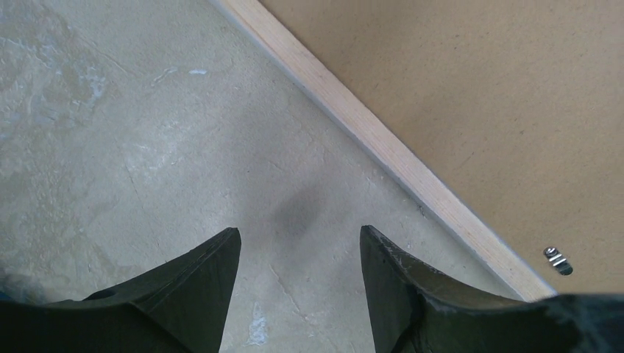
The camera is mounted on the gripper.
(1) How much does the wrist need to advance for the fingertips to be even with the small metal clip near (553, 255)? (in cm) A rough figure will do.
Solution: about 2 cm
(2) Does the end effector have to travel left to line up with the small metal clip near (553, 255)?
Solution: no
